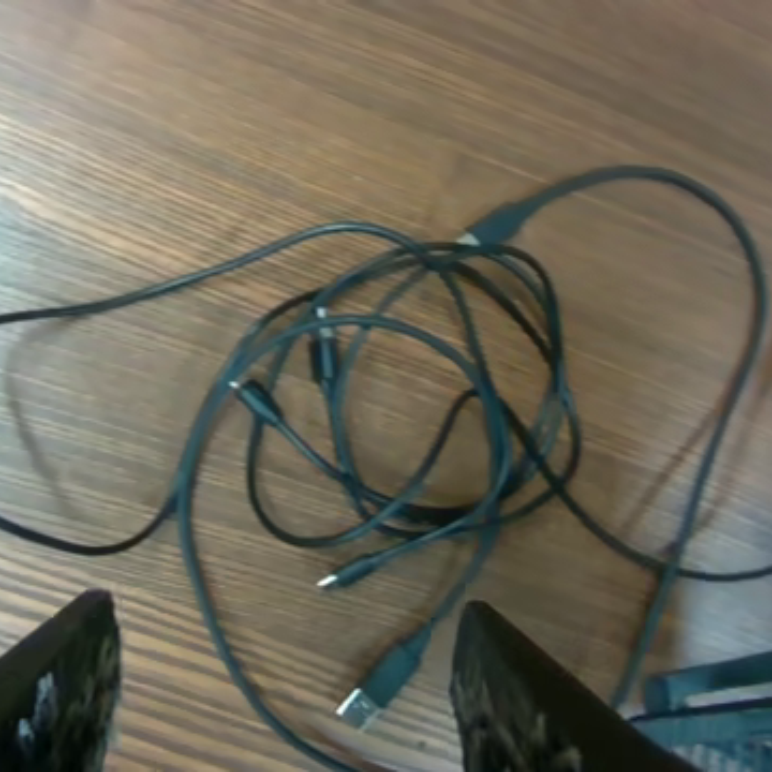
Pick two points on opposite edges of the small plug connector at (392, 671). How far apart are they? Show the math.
Real size ≈ 5.1 cm
Opposite edges: (348, 722), (430, 628)
Size in the image = sqrt((430 - 348)^2 + (722 - 628)^2) = 125 px
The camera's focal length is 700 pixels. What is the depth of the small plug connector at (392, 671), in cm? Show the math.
Depth = focal length * real size / size in the image = 700 * 5.1 / 125 = 28.6 cm
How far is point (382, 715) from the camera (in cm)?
28.8
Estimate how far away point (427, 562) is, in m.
0.294
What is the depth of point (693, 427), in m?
0.320
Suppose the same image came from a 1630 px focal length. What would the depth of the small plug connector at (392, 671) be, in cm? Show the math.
Depth = focal length * real size / size in the image = 1630 * 5.1 / 125 = 66.5 cm
